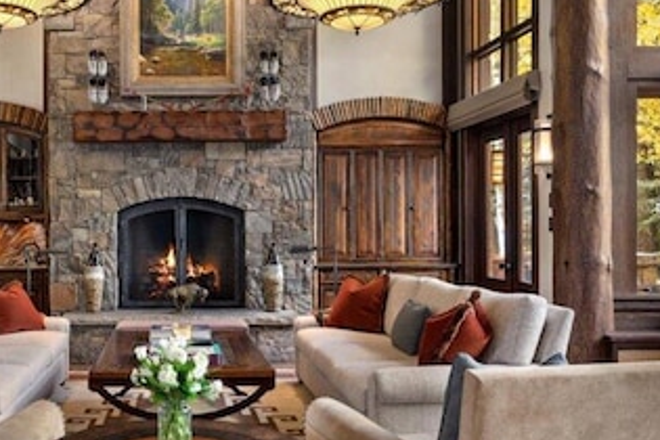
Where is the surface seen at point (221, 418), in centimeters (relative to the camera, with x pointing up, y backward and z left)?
(-124, -475, 68)

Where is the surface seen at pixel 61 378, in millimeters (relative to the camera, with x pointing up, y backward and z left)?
(-1161, -5404, 1958)

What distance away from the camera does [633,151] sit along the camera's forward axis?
6.20m

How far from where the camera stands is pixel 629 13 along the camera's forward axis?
6.20m

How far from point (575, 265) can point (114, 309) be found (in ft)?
14.5

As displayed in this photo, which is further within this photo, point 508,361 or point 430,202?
point 430,202

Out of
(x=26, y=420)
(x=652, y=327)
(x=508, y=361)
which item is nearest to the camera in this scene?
(x=26, y=420)

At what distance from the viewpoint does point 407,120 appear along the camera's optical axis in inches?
341

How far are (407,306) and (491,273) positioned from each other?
10.5 feet

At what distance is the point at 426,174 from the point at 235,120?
222 centimetres

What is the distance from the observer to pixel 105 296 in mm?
7673

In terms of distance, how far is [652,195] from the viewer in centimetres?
630

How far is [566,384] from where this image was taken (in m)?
2.19

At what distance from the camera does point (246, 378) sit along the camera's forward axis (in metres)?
4.19

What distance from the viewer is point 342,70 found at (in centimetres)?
852

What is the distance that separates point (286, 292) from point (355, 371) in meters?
3.66

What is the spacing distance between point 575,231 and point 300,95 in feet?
11.4

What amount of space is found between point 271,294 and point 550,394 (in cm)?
581

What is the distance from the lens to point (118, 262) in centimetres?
784

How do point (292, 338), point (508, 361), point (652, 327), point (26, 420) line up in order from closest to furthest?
point (26, 420) < point (508, 361) < point (652, 327) < point (292, 338)

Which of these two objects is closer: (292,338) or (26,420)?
(26,420)

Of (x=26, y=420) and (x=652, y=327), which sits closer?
(x=26, y=420)

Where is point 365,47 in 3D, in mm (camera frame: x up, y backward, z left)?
(1858, -8573, -351)
